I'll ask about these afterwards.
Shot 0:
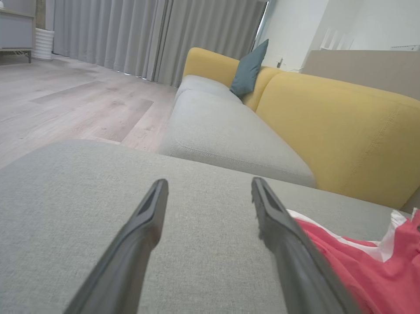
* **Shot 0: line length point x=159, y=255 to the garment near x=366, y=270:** 25 cm
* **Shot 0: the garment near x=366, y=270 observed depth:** 25 cm
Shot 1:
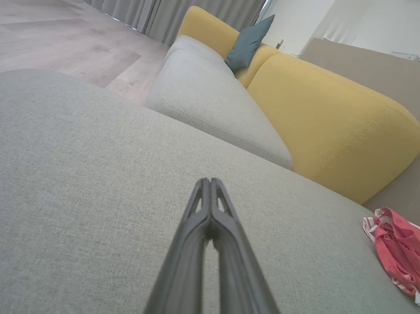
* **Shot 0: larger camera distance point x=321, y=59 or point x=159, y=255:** point x=321, y=59
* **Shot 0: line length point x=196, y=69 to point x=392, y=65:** 217 cm
